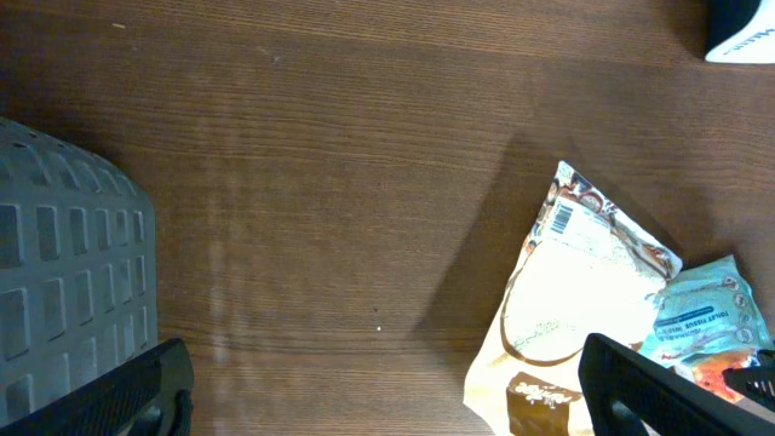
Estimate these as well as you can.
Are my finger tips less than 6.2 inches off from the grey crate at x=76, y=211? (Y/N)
N
